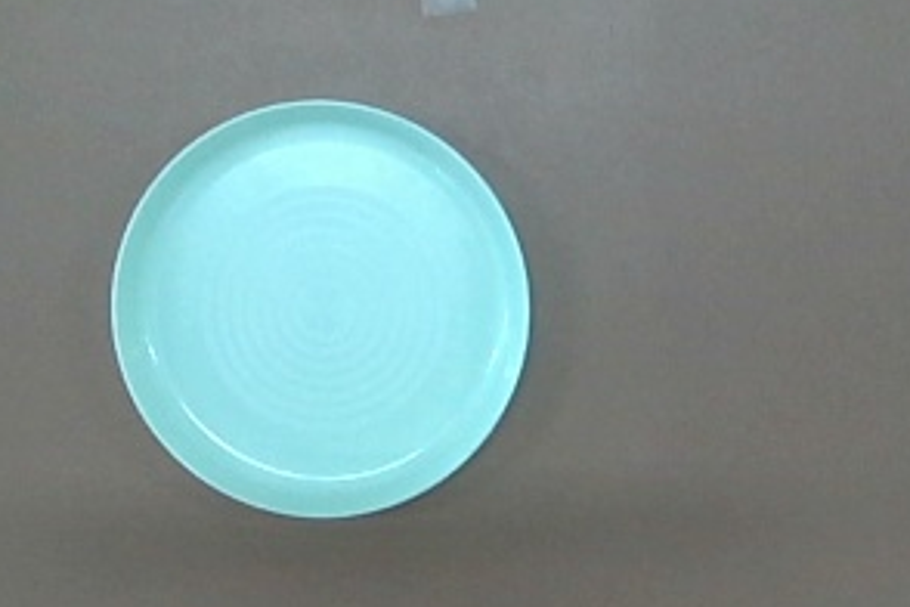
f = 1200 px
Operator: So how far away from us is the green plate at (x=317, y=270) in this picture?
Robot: The depth is 53.9 cm.
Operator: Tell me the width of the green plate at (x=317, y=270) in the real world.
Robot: 18.4 cm wide.
